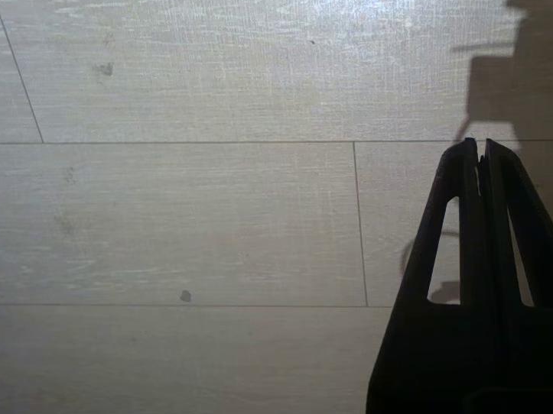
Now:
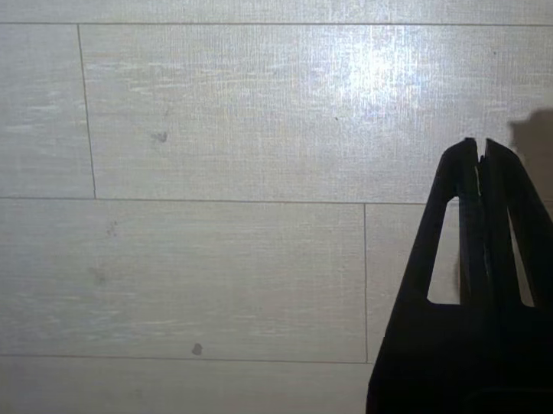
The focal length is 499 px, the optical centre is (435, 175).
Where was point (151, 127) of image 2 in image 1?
[91, 57]
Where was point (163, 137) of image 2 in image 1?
[107, 69]
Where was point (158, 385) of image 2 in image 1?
[151, 330]
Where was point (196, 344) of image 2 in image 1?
[184, 291]
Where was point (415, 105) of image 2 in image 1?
[408, 23]
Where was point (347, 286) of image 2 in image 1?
[340, 232]
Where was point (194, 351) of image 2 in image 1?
[183, 298]
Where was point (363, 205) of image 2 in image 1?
[352, 144]
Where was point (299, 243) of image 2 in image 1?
[282, 187]
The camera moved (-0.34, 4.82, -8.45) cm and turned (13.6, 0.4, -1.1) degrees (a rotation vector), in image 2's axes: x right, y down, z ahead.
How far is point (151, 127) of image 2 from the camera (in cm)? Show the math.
In image 1: (91, 57)
Lens distortion: small
Without the rotation = (91, 57) rotated by (-13.6, -0.4, 1.1) degrees = (97, 171)
Parallax in x = 97 − 151 = -54 px
Pixels from centre = 97 − 435 = -338 px
Depth = (focal length × move right − pixels from centre × move ahead) / parallax = (499 × (-0.34) − (-338) × (-8.45)) / (-54) = (-169.66 − 2856.1) / (-54) = -3025.76 / (-54) = 56.0 cm
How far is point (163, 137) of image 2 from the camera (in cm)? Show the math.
In image 1: (107, 69)
Lens distortion: small
Without the rotation = (107, 69) rotated by (-13.6, -0.4, 1.1) degrees = (111, 183)
Parallax in x = 111 − 163 = -52 px
Pixels from centre = 111 − 435 = -324 px
Depth = (focal length × move right − pixels from centre × move ahead) / parallax = (499 × (-0.34) − (-324) × (-8.45)) / (-52) = (-169.66 − 2737.8) / (-52) = -2907.46 / (-52) = 55.9 cm
